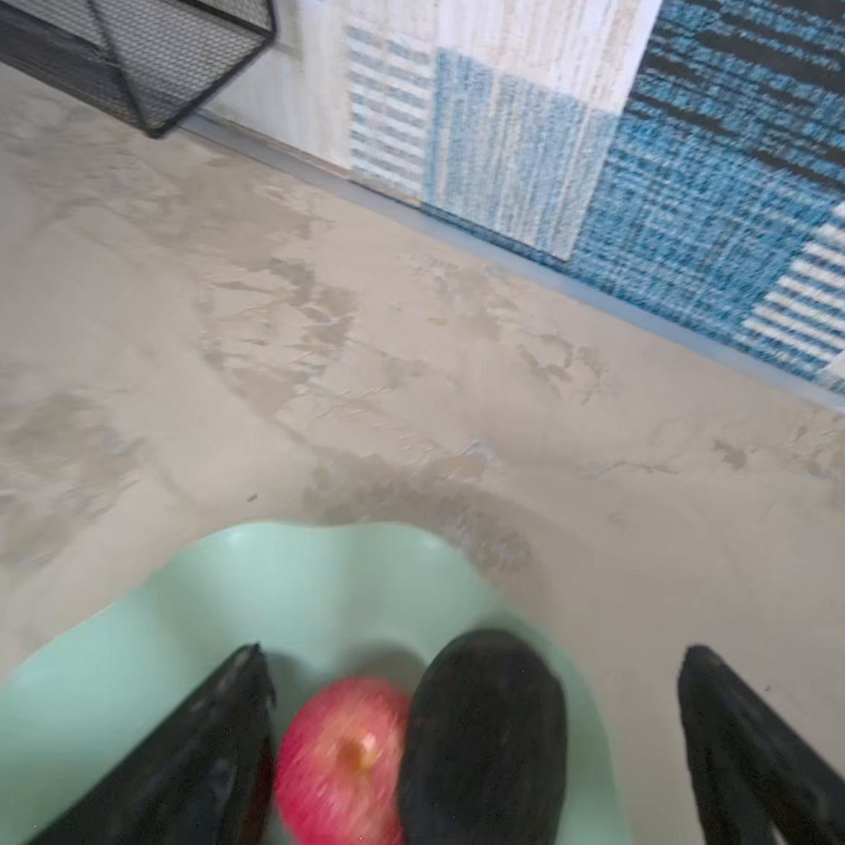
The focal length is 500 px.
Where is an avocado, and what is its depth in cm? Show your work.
Location: (482, 742)
Edges: (404, 736), (567, 736)
Apparent size = 567 - 404 = 163 px
True size ≈ 5.3 cm
Depth = focal length * true size / apparent size = 500 * 5.3 / 163 = 16.3 cm
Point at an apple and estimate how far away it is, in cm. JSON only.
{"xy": [343, 765], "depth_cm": 17.3}
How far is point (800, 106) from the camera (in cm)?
27.9
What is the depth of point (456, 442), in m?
0.303
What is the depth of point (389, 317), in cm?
34.5
